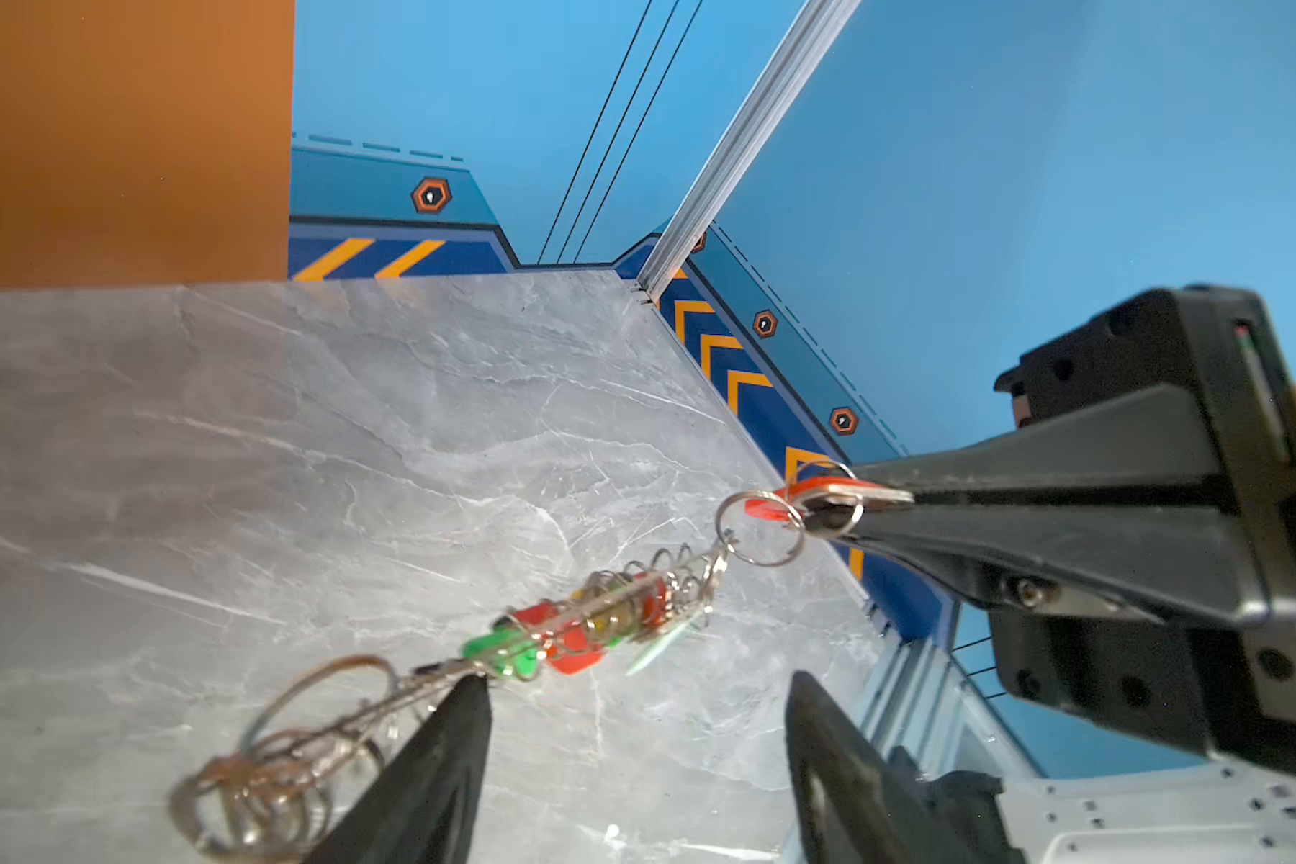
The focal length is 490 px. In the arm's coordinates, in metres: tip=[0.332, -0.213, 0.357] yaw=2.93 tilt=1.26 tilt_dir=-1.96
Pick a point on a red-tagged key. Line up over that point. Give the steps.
Red-tagged key: pixel (801, 495)
Going straight down, the gripper lands at: (364, 848)
Error right in the picture ≈ 0.031 m
Error up in the picture ≈ 0.040 m
Picture right, in the arm's axes = (cos(yaw), sin(yaw)) = (cos(2.93), sin(2.93)) = (-0.978, 0.210)
Picture up, in the arm's axes = (-sin(yaw), cos(yaw)) = (-0.210, -0.978)
Move = error right × picture right + error up × picture up = 0.031 × (-0.978, 0.210) + 0.040 × (-0.210, -0.978) = (-0.039, -0.033) m
Goal = tip + move = (0.332, -0.213) + (-0.039, -0.033) = (0.293, -0.246) m
Distance to move = √((-0.039)² + (-0.033)²) = 0.051 m
Lined up before moving (within 0.02 m)? 0.051 ≥ 0.02, so no
